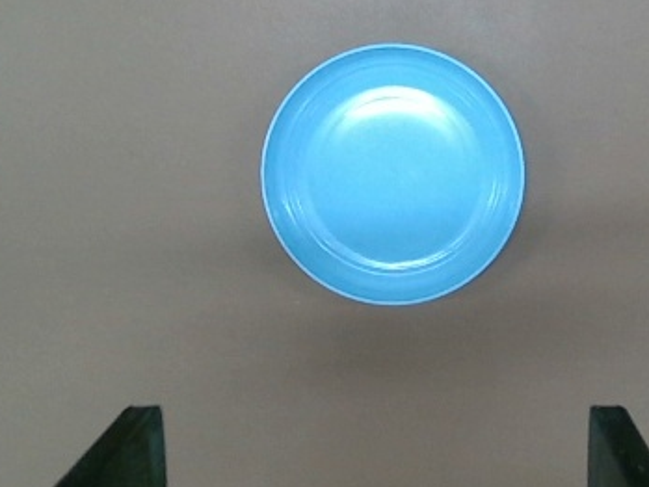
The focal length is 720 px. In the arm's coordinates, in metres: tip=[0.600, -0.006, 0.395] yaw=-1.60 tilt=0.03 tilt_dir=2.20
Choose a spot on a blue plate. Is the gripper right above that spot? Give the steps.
Blue plate: pixel (391, 173)
Where the gripper would land: (423, 175)
Offset right in the image ≈ -0.025 m
Offset up in the image ≈ 0.001 m
Image right, in the arm's axes = (cos(yaw), sin(yaw)) = (cos(-1.60), sin(-1.60)) = (-0.029, -1.000)
Image up, in the arm's axes = (-sin(yaw), cos(yaw)) = (1.000, -0.029)
Move = offset right × image right + offset up × image up = -0.025 × (-0.029, -1.000) + 0.001 × (1.000, -0.029) = (0.002, 0.025) m
New position = tip + move = (0.600, -0.006) + (0.002, 0.025) = (0.602, 0.019) m
Distance to move = √(0.002² + 0.025²) = 0.025 m
Lined up (within 0.02 m)? 0.025 ≥ 0.02, so no
